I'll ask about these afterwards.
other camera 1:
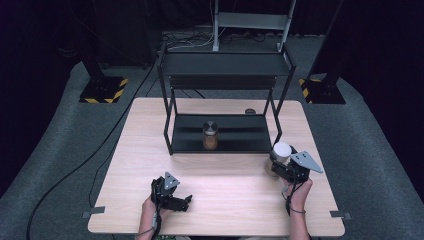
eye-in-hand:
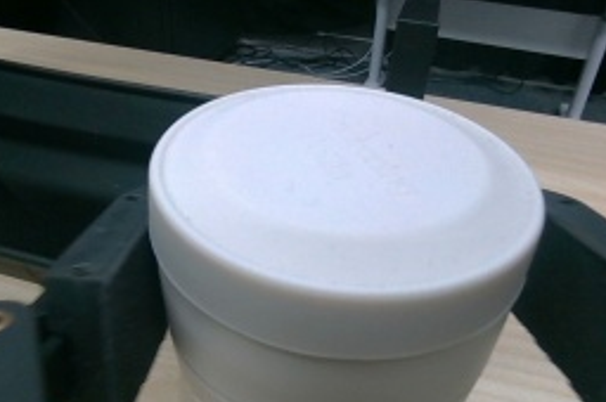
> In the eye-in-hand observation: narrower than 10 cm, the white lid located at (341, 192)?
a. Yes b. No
a. Yes
